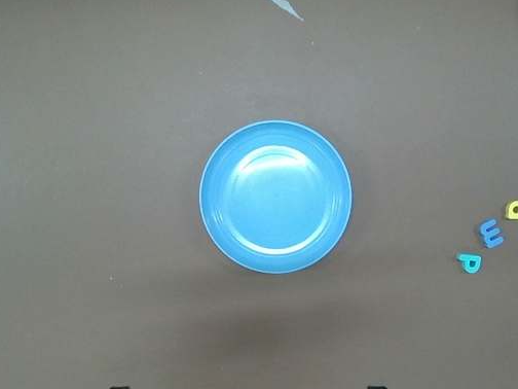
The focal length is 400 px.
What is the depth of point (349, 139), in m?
0.531
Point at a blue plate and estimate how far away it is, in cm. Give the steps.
Pixel: (274, 197)
Opposite edges: (198, 197), (352, 197)
Apparent span = 352 - 198 = 154 px
Real span ≈ 19.9 cm
Depth = focal length × real span / apparent span = 400 × 19.9 / 154 = 51.7 cm
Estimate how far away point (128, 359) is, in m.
0.574
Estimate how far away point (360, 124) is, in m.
0.528
